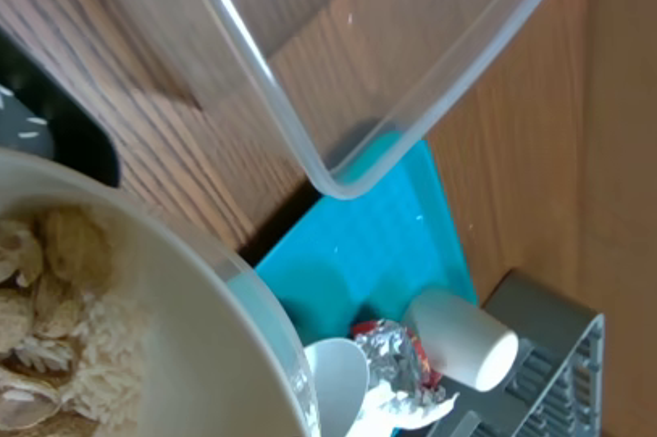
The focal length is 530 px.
100 millimeters wide hole, the white cup at (470, 345) pass or not
Yes or no?
Answer: Yes
Guess the length of the white cup at (470, 345). [millimeters] Digits only.
Answer: 97
what is distance between the teal tray at (370, 250) and the white cup at (470, 345)
[millimeters] Digits only.
Answer: 119
what is distance of the white cup at (470, 345) to the camera
[millimeters] Digits only.
Answer: 427
